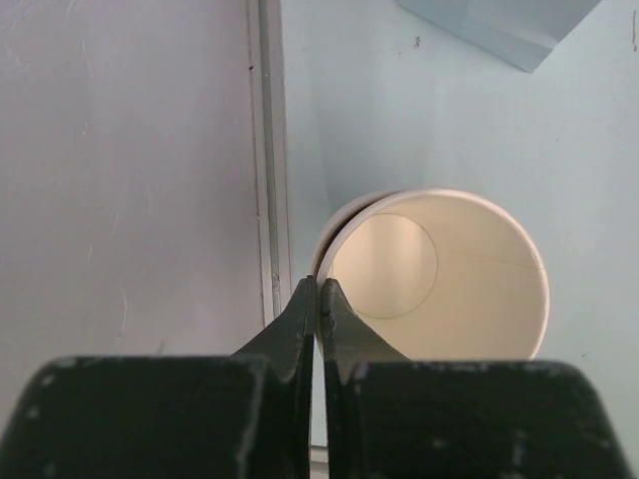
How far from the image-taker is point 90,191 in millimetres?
196

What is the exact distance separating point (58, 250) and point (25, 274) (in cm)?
1.8

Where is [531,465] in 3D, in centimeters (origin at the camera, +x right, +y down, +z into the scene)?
(1.6, 1.7, 2.9)

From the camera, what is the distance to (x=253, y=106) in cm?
37.6

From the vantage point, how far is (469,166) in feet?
0.950

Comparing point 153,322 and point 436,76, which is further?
point 436,76

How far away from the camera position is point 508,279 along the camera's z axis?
0.164 m

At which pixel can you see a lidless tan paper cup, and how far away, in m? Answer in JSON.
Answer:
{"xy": [441, 279], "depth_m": 0.201}

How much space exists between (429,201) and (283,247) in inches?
7.93

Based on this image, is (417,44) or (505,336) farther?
(417,44)

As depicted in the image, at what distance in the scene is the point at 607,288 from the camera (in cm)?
27.5

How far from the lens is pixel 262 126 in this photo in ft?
1.218

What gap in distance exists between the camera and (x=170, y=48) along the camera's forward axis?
0.844 feet

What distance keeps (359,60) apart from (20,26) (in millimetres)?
213

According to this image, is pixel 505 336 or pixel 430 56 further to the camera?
pixel 430 56

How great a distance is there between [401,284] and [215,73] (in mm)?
224

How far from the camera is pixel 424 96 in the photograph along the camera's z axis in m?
0.293

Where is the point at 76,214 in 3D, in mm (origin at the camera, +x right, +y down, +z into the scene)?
(-115, -12, 187)

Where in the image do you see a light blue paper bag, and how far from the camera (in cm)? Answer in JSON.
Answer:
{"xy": [502, 27], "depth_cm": 22.8}
